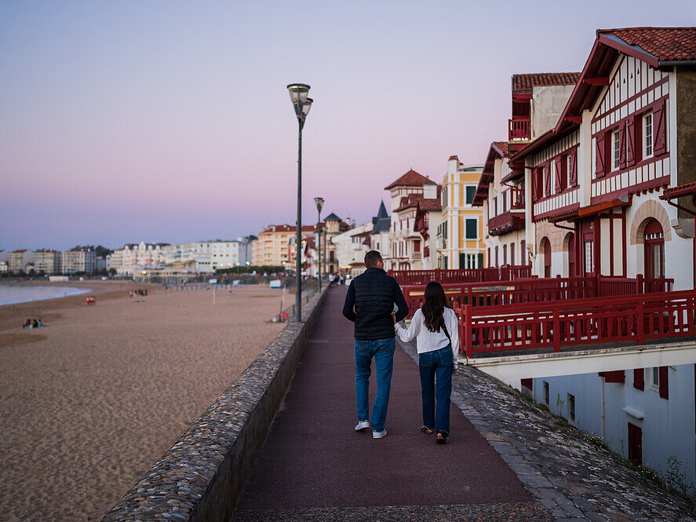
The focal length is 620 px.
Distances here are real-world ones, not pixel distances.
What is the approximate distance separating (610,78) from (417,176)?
166 ft

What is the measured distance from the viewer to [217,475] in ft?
14.1

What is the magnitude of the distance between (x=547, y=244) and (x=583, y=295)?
672 centimetres

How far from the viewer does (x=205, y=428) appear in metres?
5.38

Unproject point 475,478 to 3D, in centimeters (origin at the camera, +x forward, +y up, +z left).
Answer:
(523, -186, -109)

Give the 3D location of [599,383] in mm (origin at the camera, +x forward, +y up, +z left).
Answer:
(15764, -3198, -6579)

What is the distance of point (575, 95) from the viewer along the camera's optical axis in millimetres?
16191

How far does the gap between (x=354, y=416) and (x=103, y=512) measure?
4444 mm

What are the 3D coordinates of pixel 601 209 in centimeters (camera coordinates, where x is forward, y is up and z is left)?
(1490, 128, -625)

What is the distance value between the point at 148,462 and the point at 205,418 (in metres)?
6.97

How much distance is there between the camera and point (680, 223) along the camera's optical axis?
35.9 feet

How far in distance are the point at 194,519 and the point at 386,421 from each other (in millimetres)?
4090

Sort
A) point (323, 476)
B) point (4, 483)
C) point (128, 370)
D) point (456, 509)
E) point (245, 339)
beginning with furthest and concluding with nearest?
point (245, 339)
point (128, 370)
point (4, 483)
point (323, 476)
point (456, 509)

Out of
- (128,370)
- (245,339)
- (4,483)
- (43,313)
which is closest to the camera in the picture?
(4,483)

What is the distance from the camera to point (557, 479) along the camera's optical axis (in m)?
5.34

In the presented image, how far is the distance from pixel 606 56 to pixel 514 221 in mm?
10498

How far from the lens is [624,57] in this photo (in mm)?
14641

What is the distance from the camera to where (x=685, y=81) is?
12.3 meters

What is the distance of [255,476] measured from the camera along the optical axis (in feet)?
18.1

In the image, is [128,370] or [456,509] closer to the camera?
[456,509]

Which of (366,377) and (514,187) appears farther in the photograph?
(514,187)

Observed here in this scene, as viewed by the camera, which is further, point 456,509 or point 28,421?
point 28,421

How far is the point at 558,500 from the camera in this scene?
15.5 feet
